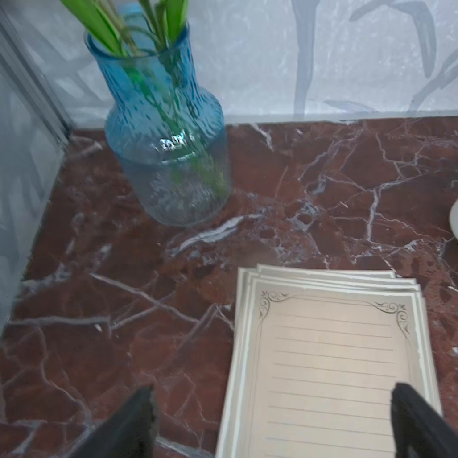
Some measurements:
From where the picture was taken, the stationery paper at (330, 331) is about 32.3cm away.
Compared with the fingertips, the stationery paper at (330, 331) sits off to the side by 6.1cm right.
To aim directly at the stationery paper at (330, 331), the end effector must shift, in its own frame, down.
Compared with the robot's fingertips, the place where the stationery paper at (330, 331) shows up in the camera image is higher.
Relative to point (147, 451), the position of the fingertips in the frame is higher.
